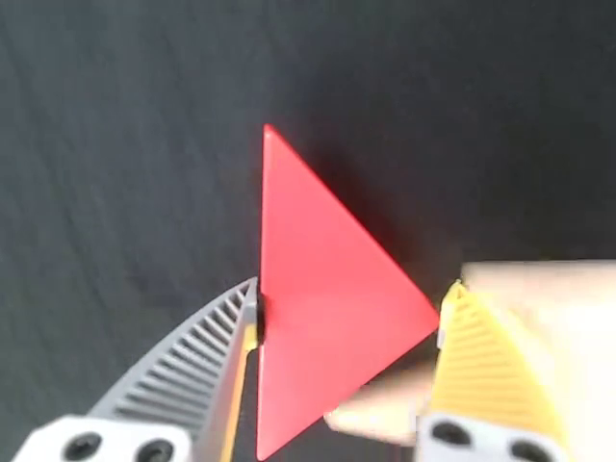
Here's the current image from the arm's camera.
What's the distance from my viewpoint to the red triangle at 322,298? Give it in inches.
Around 4.9 inches
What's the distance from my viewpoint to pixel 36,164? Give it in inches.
Around 5.3 inches
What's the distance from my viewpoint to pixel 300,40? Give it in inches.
Around 4.7 inches
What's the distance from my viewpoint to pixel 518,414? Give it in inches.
Around 3.2 inches
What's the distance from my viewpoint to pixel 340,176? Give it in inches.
Around 5.4 inches
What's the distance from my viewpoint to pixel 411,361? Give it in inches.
Around 6.1 inches
